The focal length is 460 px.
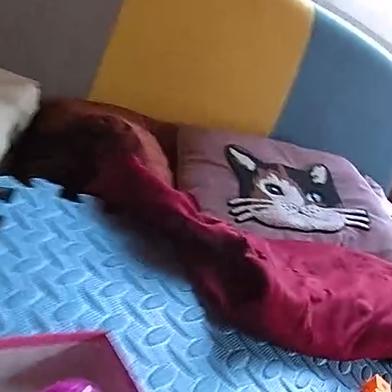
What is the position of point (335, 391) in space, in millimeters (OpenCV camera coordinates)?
(124, 155, 347)

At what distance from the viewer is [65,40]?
84.8 cm

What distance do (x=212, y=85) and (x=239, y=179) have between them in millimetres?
248

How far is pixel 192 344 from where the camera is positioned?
31.0 centimetres

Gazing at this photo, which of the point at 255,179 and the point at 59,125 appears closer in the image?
the point at 59,125

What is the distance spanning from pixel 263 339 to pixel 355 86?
32.60 inches

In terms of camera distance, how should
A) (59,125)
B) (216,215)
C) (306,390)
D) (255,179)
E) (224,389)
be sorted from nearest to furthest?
(224,389)
(306,390)
(59,125)
(216,215)
(255,179)

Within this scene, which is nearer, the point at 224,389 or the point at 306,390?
the point at 224,389

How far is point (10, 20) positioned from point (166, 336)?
75.9 cm

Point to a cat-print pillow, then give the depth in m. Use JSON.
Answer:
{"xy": [290, 198], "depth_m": 0.787}

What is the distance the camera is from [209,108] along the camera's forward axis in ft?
3.11

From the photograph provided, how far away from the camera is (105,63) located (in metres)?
0.88

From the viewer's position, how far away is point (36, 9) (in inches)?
32.21

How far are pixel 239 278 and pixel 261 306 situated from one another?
0.118 feet

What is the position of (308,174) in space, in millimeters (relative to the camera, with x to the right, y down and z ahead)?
(215, -49, 861)

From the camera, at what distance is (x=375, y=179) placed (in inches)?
42.98

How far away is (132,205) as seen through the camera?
42.1 cm

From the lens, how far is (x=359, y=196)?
2.702 ft
